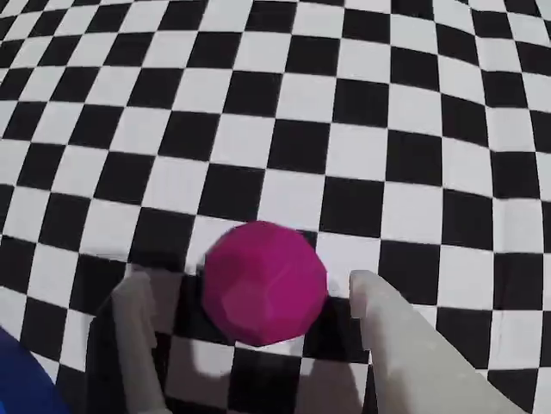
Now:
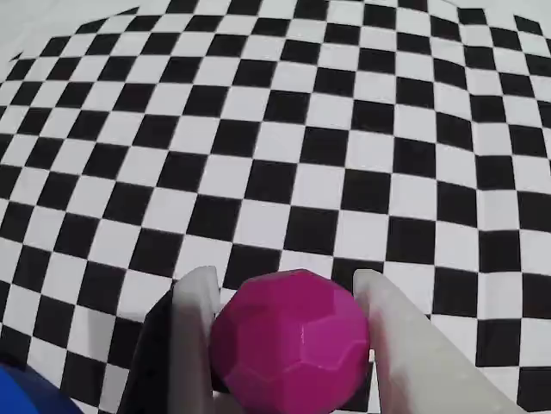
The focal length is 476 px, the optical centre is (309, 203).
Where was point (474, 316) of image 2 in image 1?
[490, 253]
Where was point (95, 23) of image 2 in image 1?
out of view
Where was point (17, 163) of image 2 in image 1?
out of view
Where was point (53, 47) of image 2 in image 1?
[36, 5]
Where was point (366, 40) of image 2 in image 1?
out of view
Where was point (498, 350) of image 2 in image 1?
[518, 292]
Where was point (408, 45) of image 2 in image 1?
out of view
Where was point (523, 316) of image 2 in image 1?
[543, 254]
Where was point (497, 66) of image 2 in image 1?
out of view
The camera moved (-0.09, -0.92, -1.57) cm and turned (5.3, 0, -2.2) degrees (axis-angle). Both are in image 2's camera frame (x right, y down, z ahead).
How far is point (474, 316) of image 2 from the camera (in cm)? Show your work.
In image 1: (490, 253)
Lens distortion: too large to triangulate
Depth by eye ~ 17.1 cm
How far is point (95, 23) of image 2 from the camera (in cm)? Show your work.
In image 1: out of view, so can't triangulate
Depth by eye ~ 25.7 cm
